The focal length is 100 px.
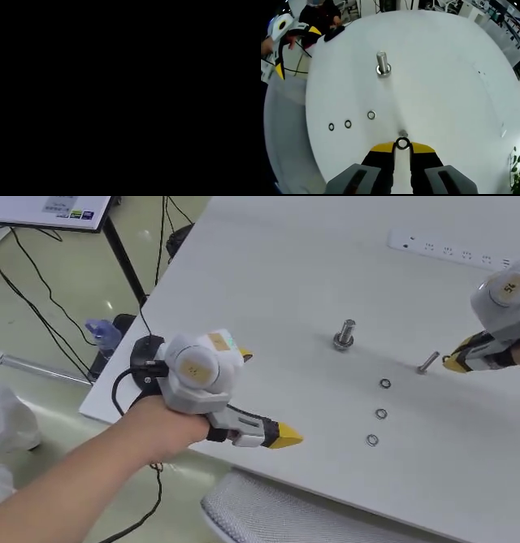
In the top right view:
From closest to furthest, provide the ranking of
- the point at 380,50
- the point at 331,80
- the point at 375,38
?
1. the point at 331,80
2. the point at 380,50
3. the point at 375,38

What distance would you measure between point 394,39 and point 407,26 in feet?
0.36

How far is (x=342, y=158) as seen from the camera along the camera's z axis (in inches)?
6.87

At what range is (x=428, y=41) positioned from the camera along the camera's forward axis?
27.8 centimetres

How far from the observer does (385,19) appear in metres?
0.34

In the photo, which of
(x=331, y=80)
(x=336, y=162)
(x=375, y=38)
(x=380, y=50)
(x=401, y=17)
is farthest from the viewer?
(x=401, y=17)

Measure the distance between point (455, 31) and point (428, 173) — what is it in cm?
53.2

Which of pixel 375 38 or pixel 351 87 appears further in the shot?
pixel 375 38

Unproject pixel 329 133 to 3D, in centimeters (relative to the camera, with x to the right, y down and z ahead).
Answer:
(-15.1, 8.6, 19.5)

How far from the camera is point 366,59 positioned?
258 millimetres

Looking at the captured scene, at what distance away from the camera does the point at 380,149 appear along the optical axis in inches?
3.31

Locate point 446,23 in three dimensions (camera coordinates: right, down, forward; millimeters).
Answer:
(286, -402, 342)

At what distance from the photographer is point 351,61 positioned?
0.853 feet

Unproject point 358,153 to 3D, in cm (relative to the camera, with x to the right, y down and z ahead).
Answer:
(-7.1, 12.0, 17.8)

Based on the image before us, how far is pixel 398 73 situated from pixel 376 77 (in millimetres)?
54

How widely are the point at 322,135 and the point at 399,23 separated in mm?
472

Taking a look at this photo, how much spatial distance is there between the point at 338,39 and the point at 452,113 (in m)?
0.47

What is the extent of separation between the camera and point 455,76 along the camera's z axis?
22.8cm

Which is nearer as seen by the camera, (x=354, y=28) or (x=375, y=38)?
(x=375, y=38)

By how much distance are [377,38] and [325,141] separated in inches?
13.65

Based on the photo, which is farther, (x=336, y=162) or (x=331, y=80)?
(x=331, y=80)

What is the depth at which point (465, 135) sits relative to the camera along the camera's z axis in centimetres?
17.3

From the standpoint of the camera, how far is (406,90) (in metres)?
0.22
